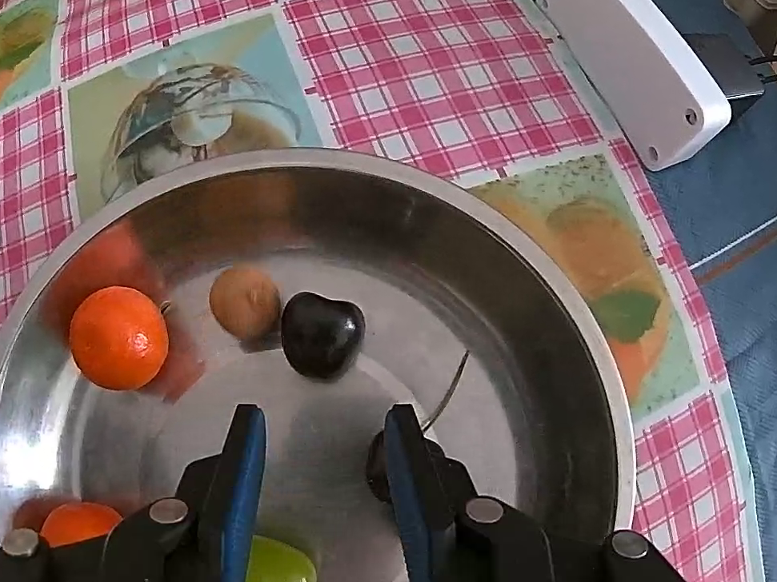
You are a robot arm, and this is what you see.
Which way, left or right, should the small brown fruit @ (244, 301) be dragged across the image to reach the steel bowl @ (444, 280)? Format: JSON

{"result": "right"}

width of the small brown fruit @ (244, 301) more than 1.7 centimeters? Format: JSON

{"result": true}

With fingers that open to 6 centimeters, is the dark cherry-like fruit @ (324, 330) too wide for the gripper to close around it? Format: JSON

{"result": false}

